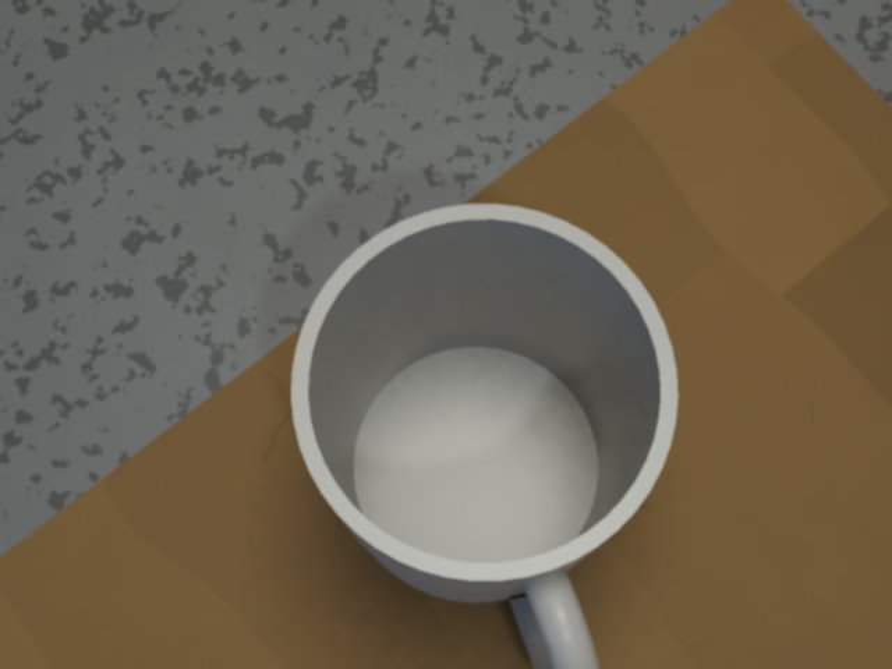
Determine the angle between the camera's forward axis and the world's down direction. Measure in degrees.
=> 15°
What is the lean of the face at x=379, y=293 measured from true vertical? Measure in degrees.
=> 1°
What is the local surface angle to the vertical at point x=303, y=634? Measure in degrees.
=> 90°
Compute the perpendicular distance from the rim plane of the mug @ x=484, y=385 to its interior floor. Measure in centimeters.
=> 10.2 cm
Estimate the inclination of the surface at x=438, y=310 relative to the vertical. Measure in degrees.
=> 1°
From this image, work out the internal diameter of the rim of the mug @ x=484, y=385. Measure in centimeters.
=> 7.3 cm
